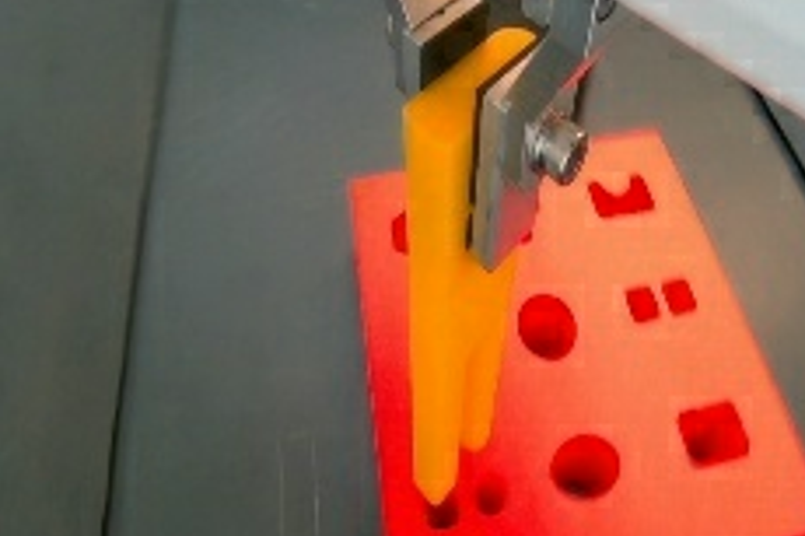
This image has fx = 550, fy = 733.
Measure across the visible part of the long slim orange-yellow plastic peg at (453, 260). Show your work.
True size ≈ 14.3 cm
Edges: (436, 503), (468, 59)
Size in the image = √((468 - 436)² + (503 - 59)²) = 445 px
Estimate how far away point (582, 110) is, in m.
0.48
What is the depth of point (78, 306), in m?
0.35
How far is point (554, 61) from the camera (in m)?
0.11
